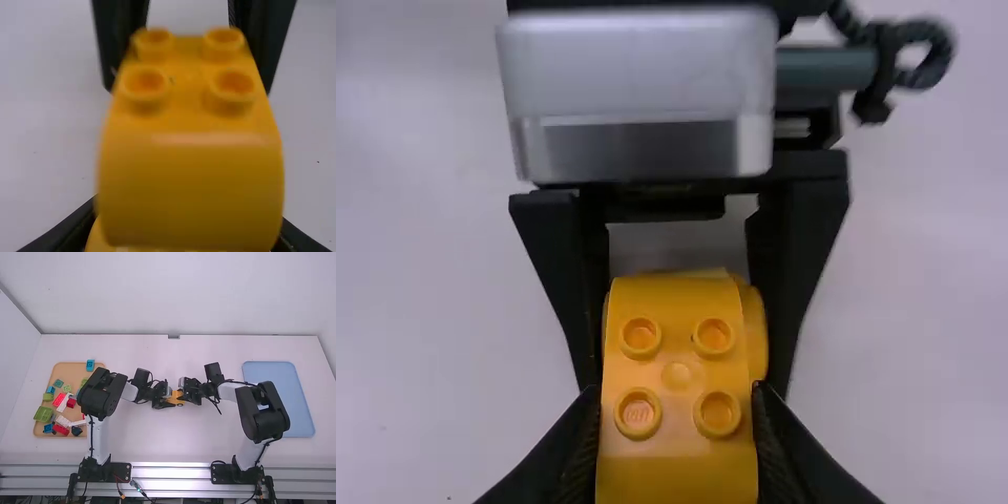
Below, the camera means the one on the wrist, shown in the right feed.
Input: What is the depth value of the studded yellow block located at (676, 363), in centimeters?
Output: Maybe 9.2 centimeters.
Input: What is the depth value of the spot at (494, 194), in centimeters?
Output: Maybe 21.2 centimeters.
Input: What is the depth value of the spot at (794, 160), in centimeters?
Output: Maybe 12.0 centimeters.
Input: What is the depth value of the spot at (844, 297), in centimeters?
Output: Maybe 18.3 centimeters.
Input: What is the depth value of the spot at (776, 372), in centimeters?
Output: Maybe 13.6 centimeters.
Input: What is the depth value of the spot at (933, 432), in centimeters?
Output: Maybe 15.4 centimeters.
